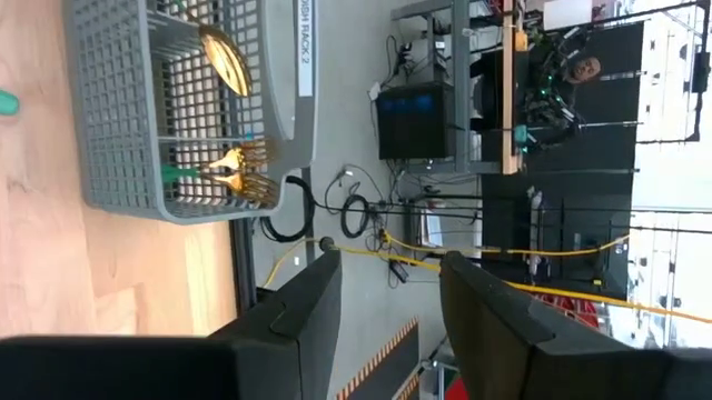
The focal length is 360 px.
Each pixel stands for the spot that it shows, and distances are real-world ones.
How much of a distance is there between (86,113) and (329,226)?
1727 mm

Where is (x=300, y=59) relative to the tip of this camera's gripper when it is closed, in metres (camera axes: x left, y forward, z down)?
(0.055, 0.169, -0.130)

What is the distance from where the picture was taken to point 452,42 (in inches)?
93.87

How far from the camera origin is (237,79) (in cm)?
29.2

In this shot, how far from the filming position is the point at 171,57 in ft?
1.16

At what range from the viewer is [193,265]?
1.378 feet

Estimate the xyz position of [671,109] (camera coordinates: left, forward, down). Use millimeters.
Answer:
(-2322, 2622, -685)

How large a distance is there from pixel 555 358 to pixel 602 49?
11.549 ft

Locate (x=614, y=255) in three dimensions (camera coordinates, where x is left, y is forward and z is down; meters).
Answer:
(-1.528, 2.109, 0.318)

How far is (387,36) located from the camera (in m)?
2.53

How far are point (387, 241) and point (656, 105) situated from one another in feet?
7.45

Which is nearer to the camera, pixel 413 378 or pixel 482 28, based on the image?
pixel 482 28

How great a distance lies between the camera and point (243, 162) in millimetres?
313

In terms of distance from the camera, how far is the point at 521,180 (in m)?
2.69

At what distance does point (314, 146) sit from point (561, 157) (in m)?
3.08

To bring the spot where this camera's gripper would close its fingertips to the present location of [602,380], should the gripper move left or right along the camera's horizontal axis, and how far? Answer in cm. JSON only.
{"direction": "right", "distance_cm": 2.1}

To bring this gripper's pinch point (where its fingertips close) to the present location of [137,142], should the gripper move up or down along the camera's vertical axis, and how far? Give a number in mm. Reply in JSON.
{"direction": "up", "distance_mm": 62}

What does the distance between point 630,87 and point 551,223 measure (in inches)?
53.65

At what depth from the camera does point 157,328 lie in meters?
0.39

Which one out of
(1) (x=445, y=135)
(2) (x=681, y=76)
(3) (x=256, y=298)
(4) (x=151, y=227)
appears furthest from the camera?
(2) (x=681, y=76)

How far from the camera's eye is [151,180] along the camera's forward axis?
0.838 ft

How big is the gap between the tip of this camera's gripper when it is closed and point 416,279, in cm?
301.8

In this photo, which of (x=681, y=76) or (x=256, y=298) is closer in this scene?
(x=256, y=298)

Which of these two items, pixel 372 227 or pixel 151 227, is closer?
pixel 151 227

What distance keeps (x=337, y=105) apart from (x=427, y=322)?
221.7cm

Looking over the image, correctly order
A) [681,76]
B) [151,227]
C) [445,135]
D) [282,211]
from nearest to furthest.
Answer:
[151,227] < [282,211] < [445,135] < [681,76]

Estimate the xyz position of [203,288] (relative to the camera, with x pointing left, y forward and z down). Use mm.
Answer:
(188, 432, 105)
